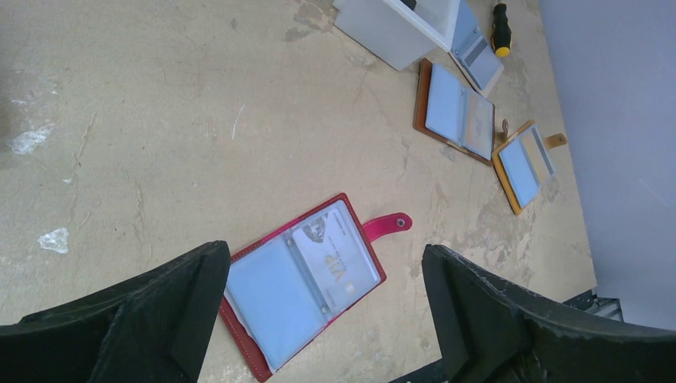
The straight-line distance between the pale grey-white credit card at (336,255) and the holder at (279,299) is 2.7 in.
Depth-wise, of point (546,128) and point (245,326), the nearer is point (245,326).
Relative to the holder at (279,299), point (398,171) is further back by 4.4 in.
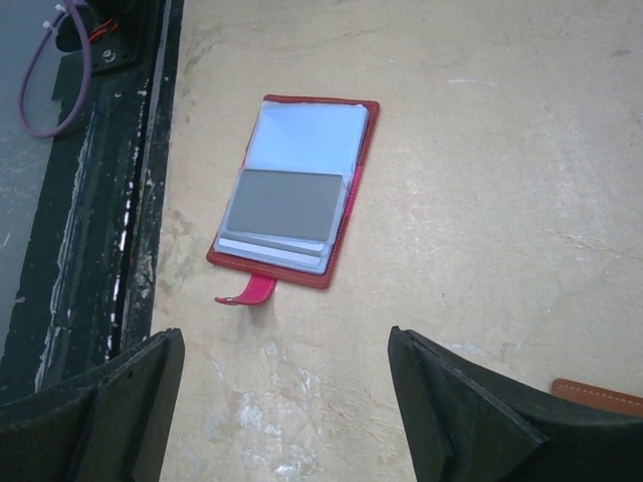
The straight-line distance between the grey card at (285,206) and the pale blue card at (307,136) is 2.5 in.
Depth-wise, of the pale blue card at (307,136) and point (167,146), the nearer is the pale blue card at (307,136).
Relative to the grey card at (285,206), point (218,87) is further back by 3.3 in.
